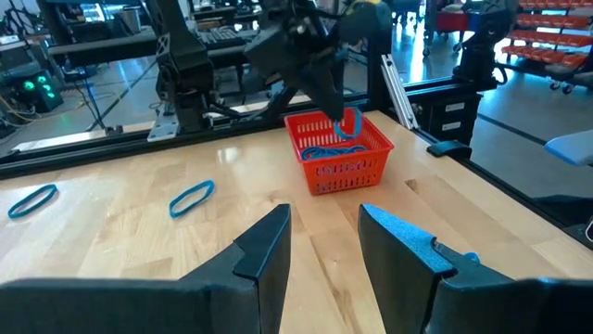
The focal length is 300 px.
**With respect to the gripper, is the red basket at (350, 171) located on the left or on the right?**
right

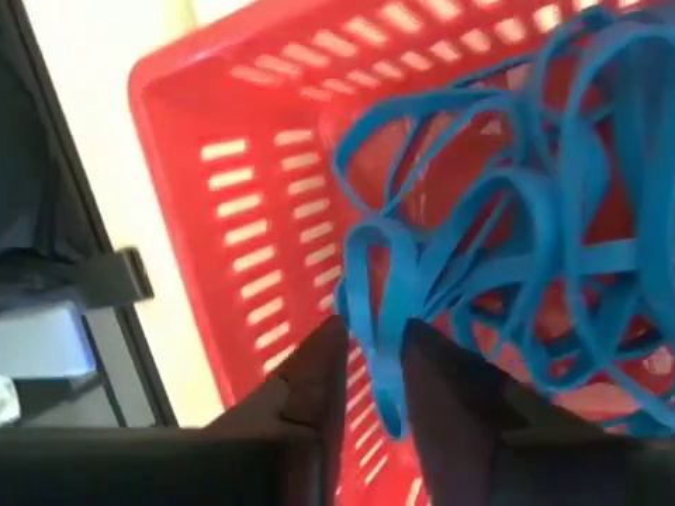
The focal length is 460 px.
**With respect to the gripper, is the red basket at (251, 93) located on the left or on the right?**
left

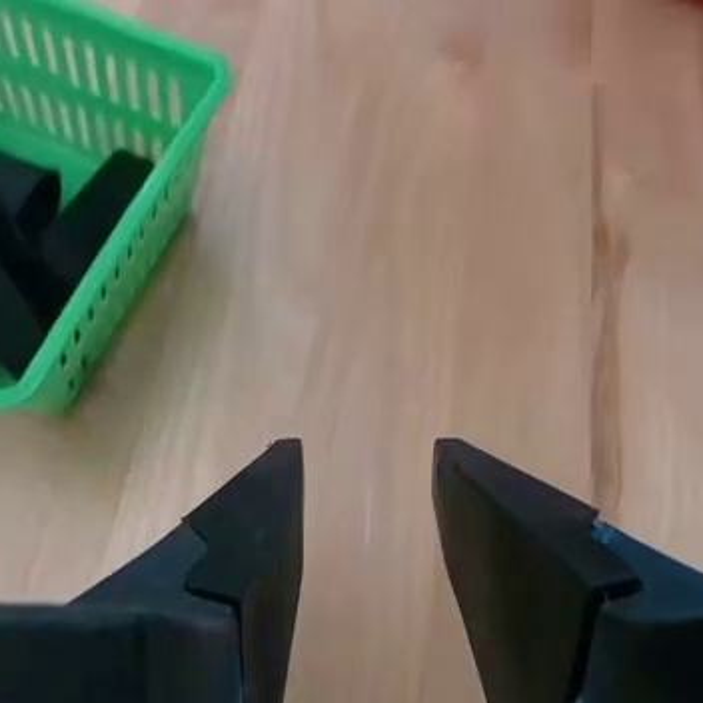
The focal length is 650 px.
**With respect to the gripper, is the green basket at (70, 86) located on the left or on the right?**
left

